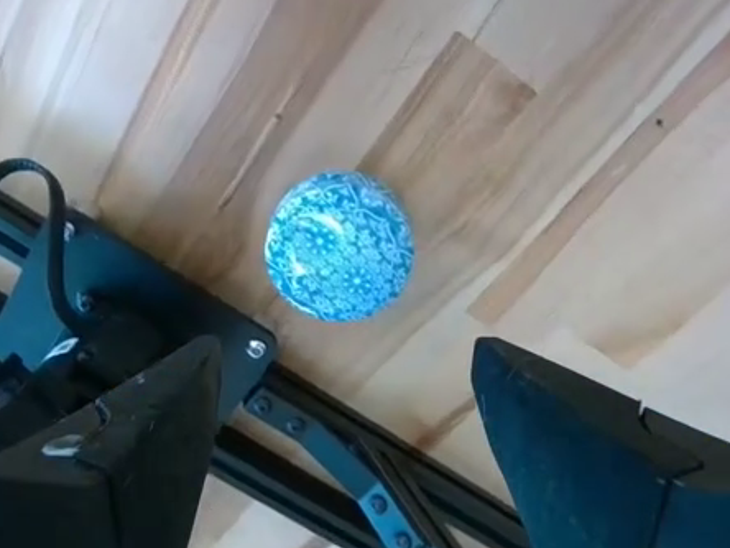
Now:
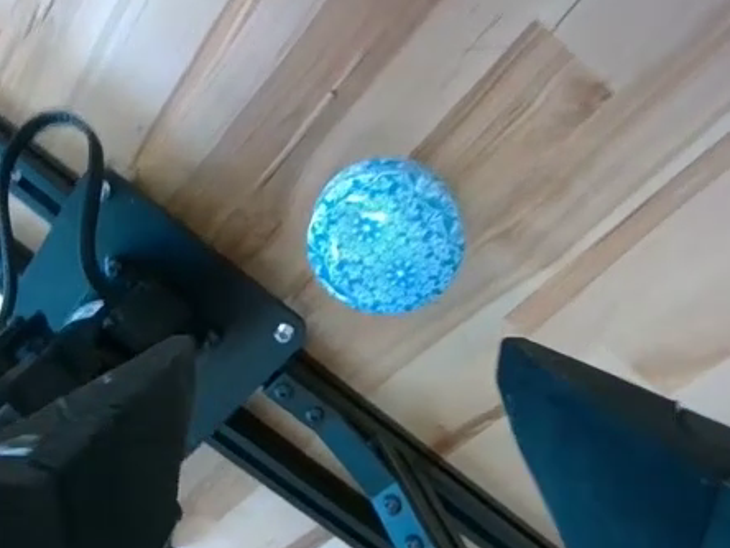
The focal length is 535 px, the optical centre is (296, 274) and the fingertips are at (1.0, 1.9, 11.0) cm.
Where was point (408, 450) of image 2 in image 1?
[391, 449]
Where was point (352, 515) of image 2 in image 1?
[343, 519]
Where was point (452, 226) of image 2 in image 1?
[400, 231]
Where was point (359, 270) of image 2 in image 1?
[317, 282]
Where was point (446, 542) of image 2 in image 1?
[434, 535]
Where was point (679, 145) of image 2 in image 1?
[605, 134]
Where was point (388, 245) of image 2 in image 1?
[341, 255]
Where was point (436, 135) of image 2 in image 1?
[379, 147]
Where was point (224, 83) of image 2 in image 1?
[174, 117]
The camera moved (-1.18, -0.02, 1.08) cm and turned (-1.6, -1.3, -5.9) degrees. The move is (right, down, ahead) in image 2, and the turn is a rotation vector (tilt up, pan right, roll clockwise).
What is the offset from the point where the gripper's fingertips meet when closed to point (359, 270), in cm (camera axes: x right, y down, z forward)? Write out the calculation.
In image 1: (317, 282)
Lens distortion: small
Without the rotation = (317, 282) rotated by (1.6, 1.3, 5.9) degrees = (329, 270)
Disparity in x = 329 − 359 = -30 px
Pixels from centre = 329 − 296 = 33 px
Depth = (focal length × move right − pixels from centre × move ahead) / disparity = (535 × (-1.18) − 33 × 1.08) / (-30) = (-631.3 − 35.64) / (-30) = -666.94 / (-30) = 22.2 cm
Right of the camera = (x − centre x) × depth / focal length = (359 − 296) × 22.2 / 535 = 2.6 cm
Down from the camera = (y − centre y) × depth / focal length = (270 − 274) × 22.2 / 535 = -0.2 cm
From the fingertips = (right, down, depth) − fingertips = (2.6, -0.2, 22.2) − (1.0, 1.9, 11.0) = (1.6, -2.1, 11.2) cm
If I closed now, would that point be between the fingertips? no
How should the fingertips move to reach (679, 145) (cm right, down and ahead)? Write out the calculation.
In image 1: (605, 134)
Lens distortion: too large to triangulate
Depth by eye ≈ 22.5 cm
Right of the camera ≈ 16.4 cm
Down from the camera ≈ -5.5 cm
From the fingertips = (right, down, depth) − fingertips = (16.4, -5.5, 22.5) − (1.0, 1.9, 11.0) = (15.4, -7.4, 11.5) cm
If I closed now, would that point be between the fingertips? no
